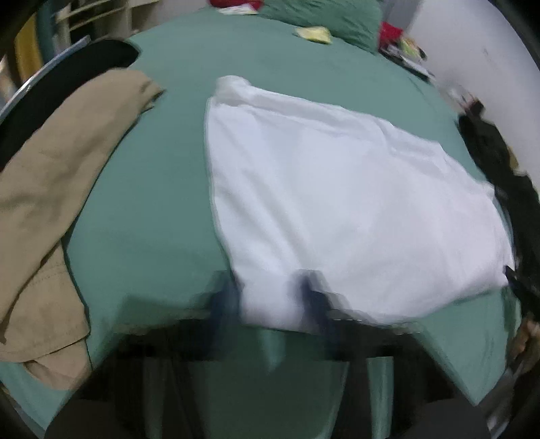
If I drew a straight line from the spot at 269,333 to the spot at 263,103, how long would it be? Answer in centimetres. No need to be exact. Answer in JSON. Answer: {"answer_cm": 20}
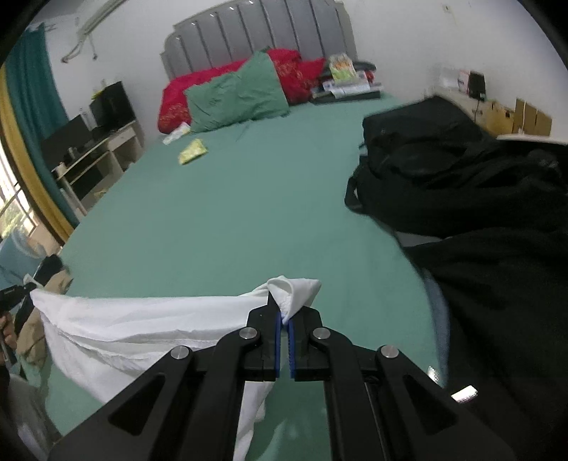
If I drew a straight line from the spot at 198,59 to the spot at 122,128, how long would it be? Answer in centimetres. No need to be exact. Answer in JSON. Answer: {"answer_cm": 86}
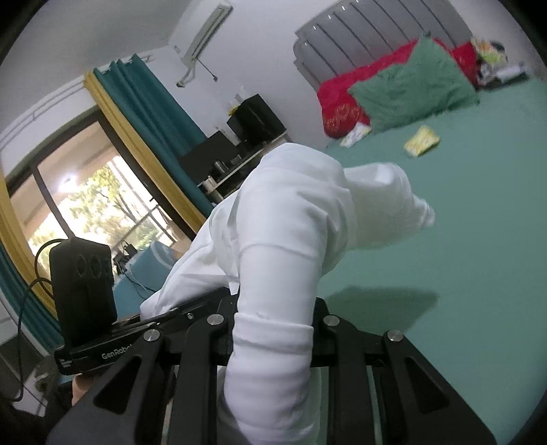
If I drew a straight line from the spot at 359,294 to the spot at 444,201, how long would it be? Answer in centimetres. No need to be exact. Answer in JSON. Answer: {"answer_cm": 25}
